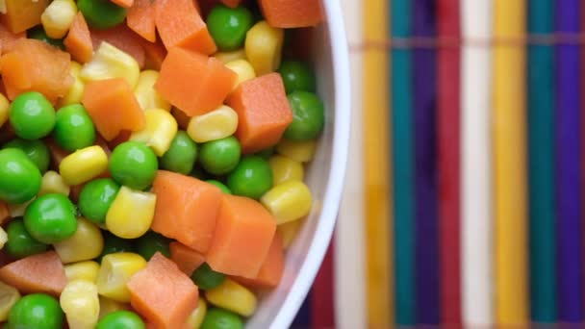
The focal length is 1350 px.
depth at the green pea at 51,218 = 20.4 cm
distance the green pea at 51,218 to the yellow corn kernel at 111,65 = 2.6 cm
camera depth of the yellow corn kernel at 111,65 = 21.0 cm
Distance (pixel 40,155, the diced carrot at 241,237) = 3.4 cm
lens-to-diced carrot at 241,237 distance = 20.5 cm
measured depth of pixel 126,130 = 21.2 cm
